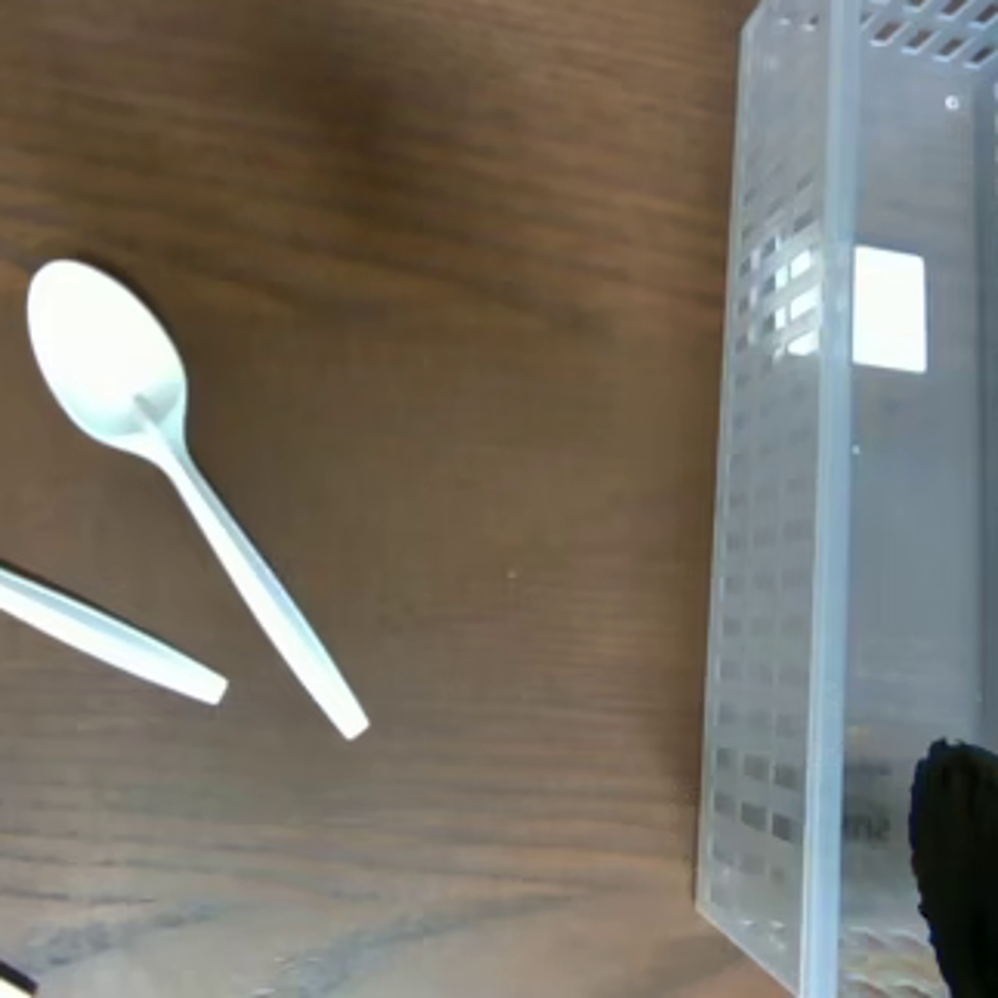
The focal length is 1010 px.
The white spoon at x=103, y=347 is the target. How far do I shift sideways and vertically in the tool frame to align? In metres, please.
You'd move 0.10 metres to the left and 0.04 metres down.
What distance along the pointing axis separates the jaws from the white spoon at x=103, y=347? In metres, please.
0.22 metres from the fingertips.
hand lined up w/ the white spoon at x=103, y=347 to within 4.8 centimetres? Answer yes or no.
no
